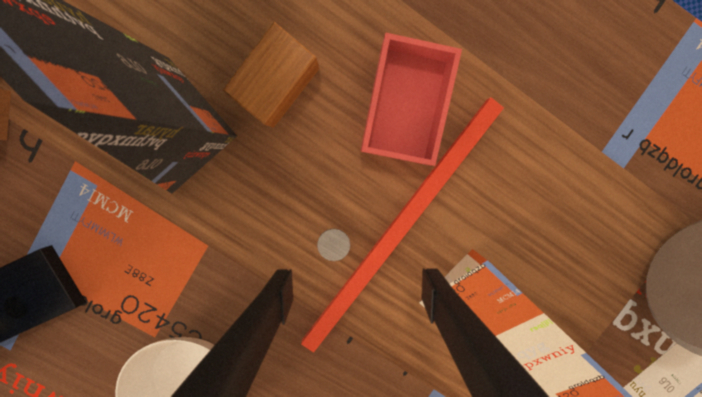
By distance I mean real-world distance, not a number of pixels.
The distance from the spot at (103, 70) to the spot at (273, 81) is 8 centimetres.
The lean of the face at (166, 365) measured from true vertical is 90 degrees.
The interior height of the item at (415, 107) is 2 centimetres.
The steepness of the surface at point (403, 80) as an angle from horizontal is 0 degrees.
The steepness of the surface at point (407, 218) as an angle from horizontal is 0 degrees.
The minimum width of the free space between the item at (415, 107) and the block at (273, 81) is 4 centimetres.
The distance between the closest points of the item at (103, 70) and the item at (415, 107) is 8 centimetres.
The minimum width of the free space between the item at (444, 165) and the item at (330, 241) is 1 centimetre.
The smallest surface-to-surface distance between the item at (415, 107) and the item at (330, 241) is 5 centimetres.
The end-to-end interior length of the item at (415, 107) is 6 centimetres.
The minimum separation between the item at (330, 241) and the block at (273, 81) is 8 centimetres.
